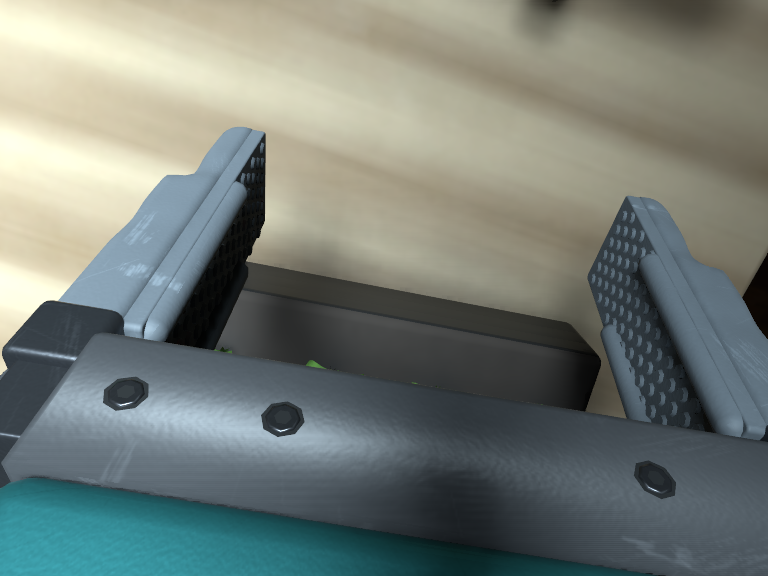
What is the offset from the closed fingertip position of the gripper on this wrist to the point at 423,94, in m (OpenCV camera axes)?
(0.001, -0.054, 0.064)

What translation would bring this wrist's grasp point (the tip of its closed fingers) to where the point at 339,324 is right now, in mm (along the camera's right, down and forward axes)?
(-31, 35, 50)

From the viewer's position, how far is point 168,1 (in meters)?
0.205

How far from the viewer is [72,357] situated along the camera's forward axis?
75mm

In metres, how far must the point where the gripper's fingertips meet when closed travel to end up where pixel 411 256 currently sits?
0.084

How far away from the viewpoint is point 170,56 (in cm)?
21.1

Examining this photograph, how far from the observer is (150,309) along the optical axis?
0.086m

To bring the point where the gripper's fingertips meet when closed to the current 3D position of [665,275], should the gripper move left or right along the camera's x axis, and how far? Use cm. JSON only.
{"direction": "right", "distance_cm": 4.5}

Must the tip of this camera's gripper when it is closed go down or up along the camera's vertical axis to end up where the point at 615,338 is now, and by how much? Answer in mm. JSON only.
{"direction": "down", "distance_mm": 34}

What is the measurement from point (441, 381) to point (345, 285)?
0.056m

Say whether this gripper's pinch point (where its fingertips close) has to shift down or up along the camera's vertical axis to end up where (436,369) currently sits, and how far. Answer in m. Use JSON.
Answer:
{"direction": "down", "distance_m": 0.053}

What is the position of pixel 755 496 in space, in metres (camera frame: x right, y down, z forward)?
(0.043, 0.024, 0.063)

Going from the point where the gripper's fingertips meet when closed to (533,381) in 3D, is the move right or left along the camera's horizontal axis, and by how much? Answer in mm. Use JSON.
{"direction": "right", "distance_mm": 42}

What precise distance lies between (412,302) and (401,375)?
0.032 metres

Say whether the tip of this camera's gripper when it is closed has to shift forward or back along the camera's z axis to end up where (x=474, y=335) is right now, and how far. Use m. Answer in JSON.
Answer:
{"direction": "forward", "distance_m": 0.052}

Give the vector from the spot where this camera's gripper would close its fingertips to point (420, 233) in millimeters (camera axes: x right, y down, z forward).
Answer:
(1, -1, 80)

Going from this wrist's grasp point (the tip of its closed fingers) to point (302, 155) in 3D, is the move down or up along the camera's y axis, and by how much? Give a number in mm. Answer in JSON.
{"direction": "up", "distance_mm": 32}

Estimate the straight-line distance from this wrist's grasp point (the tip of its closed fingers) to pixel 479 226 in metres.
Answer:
0.083

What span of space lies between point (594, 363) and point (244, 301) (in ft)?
0.432

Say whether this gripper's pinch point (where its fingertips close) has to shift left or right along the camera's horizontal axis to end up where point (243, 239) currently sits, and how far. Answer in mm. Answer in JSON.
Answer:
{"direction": "left", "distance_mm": 49}
